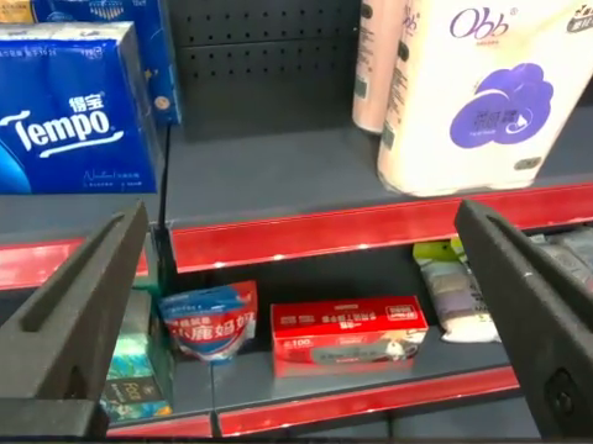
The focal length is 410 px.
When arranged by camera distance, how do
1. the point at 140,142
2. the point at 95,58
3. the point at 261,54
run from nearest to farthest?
the point at 95,58 → the point at 140,142 → the point at 261,54

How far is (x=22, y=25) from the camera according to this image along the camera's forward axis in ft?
1.01

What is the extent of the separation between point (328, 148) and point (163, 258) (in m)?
0.21

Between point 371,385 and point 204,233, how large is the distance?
44.6 cm

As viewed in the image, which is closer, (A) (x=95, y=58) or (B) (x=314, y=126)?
(A) (x=95, y=58)

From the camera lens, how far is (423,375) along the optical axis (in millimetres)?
683

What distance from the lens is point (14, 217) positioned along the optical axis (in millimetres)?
346

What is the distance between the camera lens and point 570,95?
34.9 cm

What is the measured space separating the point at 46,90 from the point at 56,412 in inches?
12.56

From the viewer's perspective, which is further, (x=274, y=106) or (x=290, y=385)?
(x=290, y=385)

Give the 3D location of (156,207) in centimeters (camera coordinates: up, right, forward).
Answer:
(1.3, -12.9, 36.8)

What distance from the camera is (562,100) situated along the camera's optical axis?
0.35 metres

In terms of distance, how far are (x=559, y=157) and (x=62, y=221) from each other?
0.49 meters

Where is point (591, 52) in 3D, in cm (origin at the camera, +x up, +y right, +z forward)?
(13.2, 22.9, 32.8)

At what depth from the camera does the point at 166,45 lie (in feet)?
1.36

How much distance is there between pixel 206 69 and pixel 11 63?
288 millimetres

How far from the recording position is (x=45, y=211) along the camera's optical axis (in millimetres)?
354

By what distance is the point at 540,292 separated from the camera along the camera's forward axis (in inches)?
3.63

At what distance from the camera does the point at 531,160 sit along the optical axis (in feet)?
1.28

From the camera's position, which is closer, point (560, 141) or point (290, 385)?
point (560, 141)

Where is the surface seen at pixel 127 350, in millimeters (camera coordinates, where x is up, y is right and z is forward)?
(-158, -205, 482)

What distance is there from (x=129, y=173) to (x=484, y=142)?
31.8 centimetres

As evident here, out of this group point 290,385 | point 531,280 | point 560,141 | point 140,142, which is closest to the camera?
point 531,280
